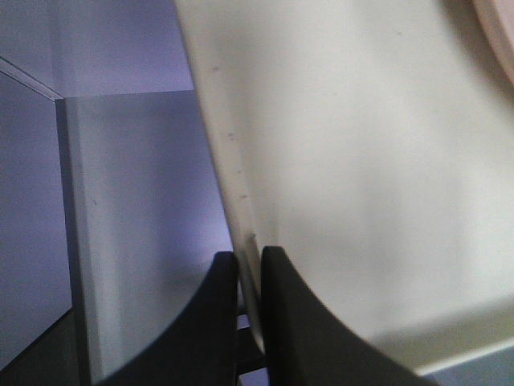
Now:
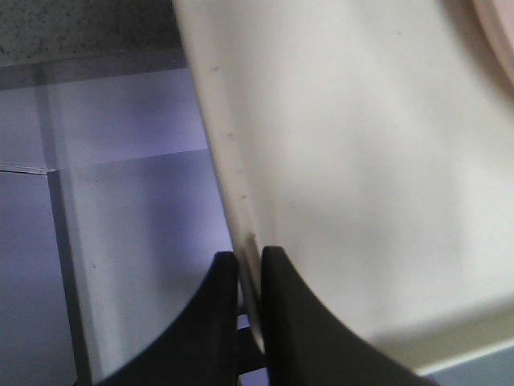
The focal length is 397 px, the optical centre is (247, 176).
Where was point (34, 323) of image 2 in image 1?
[34, 234]
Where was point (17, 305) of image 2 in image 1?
[18, 210]
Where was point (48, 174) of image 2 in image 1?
[56, 101]
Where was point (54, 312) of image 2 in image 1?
[54, 232]
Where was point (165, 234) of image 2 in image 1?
[167, 175]
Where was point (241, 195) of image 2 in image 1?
moved
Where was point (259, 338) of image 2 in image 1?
on the gripper
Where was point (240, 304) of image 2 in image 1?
on the gripper
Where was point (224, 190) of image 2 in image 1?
moved
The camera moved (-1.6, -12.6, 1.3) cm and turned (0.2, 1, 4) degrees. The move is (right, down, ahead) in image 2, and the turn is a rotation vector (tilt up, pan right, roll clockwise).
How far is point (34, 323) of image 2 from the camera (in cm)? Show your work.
In image 1: (34, 234)
Lens distortion: small
With the camera's turn undone = (34, 234) rotated by (-0.2, -1, -4) degrees = (30, 251)
Disparity in y = 251 - 323 = -72 px
Pixels from centre = 251 - 176 = 75 px
Depth = (focal length * move down - pixels from centre * move ahead) / disparity = (397 * (-12.6) - 75 * 1.3) / (-72) = (-5002.2 - 97.5) / (-72) = -5099.7 / (-72) = 70.8 cm
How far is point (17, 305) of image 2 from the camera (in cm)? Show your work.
In image 1: (18, 210)
Lens distortion: small
With the camera's turn undone = (18, 210) rotated by (-0.2, -1, -4) degrees = (12, 228)
Disparity in y = 228 - 305 = -77 px
Pixels from centre = 228 - 176 = 52 px
Depth = (focal length * move down - pixels from centre * move ahead) / disparity = (397 * (-12.6) - 52 * 1.3) / (-77) = (-5002.2 - 67.6) / (-77) = -5069.8 / (-77) = 65.8 cm
